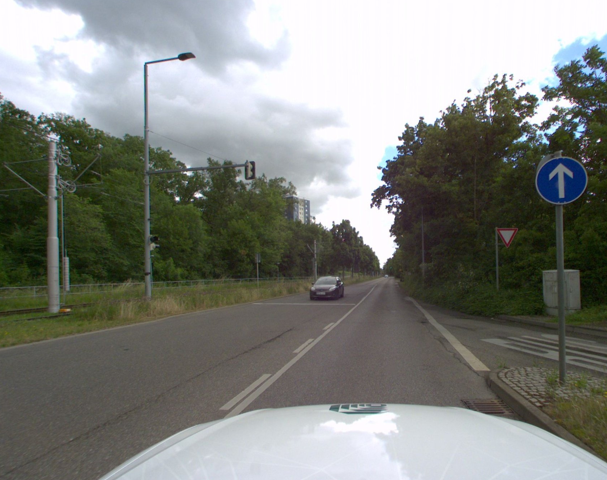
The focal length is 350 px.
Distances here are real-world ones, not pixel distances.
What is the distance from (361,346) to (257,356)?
2.17m

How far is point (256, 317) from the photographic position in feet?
44.1

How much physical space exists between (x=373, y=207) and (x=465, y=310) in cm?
1406

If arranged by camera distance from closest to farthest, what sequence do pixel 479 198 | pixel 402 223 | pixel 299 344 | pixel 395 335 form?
pixel 299 344 < pixel 395 335 < pixel 479 198 < pixel 402 223

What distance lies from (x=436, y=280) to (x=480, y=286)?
434cm

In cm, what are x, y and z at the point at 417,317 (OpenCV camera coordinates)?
(418, 281, 1227)

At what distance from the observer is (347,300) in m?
21.9

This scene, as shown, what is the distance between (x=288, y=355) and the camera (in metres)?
6.77

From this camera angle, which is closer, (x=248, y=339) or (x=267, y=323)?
(x=248, y=339)

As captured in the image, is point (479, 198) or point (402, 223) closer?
point (479, 198)

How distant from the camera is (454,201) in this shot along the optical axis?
1764 cm

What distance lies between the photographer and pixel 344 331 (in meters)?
9.30

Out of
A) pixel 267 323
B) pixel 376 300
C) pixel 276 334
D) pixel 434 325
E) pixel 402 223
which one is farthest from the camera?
pixel 402 223

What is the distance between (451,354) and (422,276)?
591 inches

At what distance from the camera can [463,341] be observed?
7.44 metres

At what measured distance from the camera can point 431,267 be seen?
1927 cm

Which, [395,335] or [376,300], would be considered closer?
[395,335]

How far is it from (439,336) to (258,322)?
241 inches

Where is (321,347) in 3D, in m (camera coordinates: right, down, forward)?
(0.36, 2.27, 7.35)

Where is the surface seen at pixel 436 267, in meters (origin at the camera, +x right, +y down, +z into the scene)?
(7.54, 1.49, 19.08)

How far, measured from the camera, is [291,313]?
14.4 m

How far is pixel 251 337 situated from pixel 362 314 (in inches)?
232

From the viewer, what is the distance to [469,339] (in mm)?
7711
